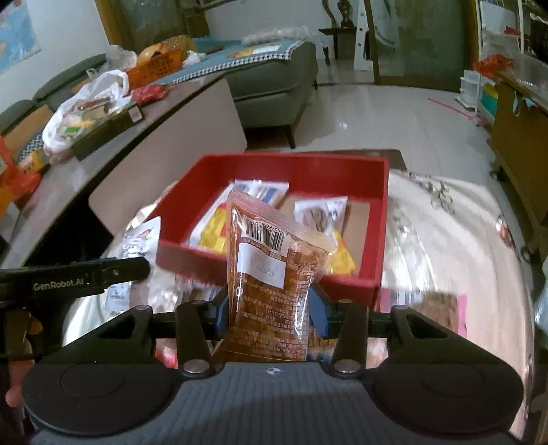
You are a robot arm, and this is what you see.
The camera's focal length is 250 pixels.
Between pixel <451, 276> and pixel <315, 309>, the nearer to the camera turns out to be pixel <315, 309>.
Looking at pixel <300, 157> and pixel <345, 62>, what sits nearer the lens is pixel <300, 157>.
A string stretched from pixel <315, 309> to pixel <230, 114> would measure 31.3 inches.
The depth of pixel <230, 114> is 30.3 inches.
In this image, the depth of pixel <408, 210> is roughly 12.8 inches.
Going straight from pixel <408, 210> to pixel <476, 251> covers 4.6 inches.
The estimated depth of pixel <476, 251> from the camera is 9.9 inches.
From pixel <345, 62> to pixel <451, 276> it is 103.2 inches.
